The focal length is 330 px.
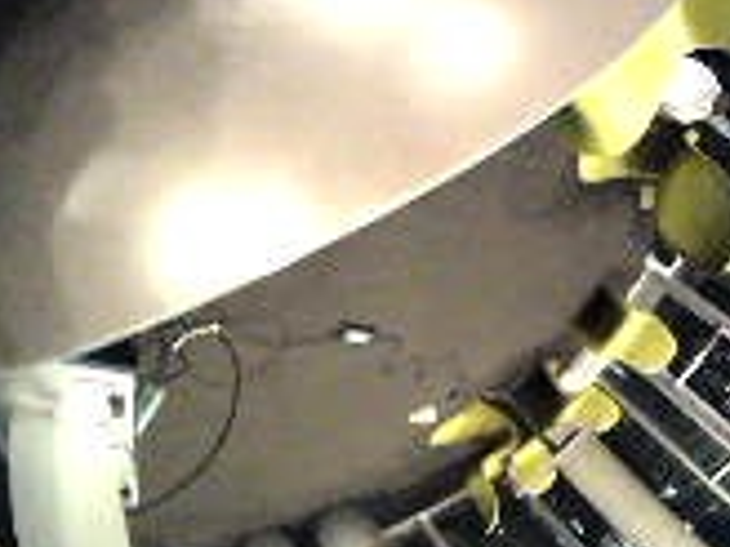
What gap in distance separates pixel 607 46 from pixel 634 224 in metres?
2.58

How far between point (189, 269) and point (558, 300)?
236.0 cm

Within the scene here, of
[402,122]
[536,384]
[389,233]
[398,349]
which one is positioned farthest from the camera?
[536,384]

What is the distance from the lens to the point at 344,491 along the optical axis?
2347 millimetres

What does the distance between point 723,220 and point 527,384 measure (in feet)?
8.15

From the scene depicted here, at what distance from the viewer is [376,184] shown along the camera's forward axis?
12.5cm

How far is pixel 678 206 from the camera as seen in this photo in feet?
2.81

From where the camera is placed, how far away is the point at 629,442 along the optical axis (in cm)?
420.9

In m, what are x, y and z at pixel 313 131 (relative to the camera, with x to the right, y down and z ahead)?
(-0.018, -0.045, 0.105)

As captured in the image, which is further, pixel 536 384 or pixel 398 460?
pixel 536 384

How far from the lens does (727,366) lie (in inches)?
114.16

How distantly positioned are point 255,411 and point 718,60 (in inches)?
113.58

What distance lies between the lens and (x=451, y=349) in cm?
176.4

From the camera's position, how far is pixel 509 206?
1.28 m

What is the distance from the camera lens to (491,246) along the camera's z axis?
138.8 centimetres

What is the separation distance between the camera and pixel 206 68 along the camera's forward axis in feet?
0.27

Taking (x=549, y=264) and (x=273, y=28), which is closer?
(x=273, y=28)

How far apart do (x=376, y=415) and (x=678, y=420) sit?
16.131 ft

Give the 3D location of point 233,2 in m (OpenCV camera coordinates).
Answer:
(-0.041, -0.069, 0.073)

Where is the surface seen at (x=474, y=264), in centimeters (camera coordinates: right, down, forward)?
(46.9, -3.6, 141.0)

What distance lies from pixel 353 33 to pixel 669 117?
61.83 inches

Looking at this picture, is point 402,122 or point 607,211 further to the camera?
point 607,211

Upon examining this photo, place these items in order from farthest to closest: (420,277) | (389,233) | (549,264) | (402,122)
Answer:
(549,264) → (420,277) → (389,233) → (402,122)
